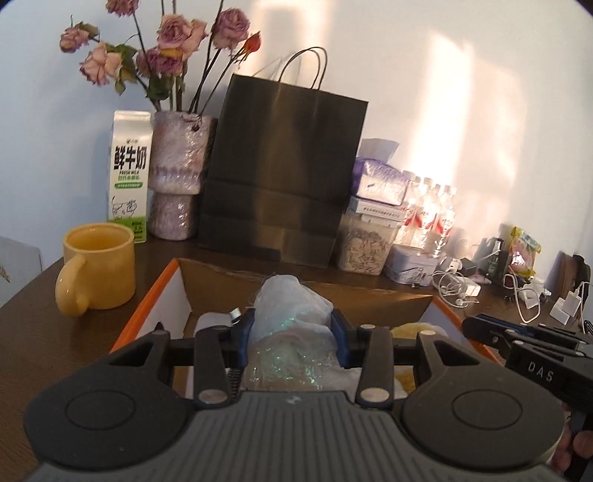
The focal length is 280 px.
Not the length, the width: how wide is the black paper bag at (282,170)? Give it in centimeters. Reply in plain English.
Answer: The real width of the black paper bag at (282,170) is roughly 26.0 centimeters.
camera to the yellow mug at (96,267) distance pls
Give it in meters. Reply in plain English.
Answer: The distance between the lens and the yellow mug at (96,267) is 0.243 meters.
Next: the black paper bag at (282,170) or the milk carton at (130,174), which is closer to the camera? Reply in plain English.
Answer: The nearer to the camera, of the black paper bag at (282,170) and the milk carton at (130,174), is the milk carton.
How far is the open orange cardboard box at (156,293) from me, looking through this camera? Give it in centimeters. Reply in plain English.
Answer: Along the camera's viewing axis, the open orange cardboard box at (156,293) is 21.8 centimeters out.
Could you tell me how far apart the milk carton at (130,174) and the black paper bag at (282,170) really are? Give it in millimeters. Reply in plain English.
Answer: The 3D distance between the milk carton at (130,174) and the black paper bag at (282,170) comes to 269 millimeters.
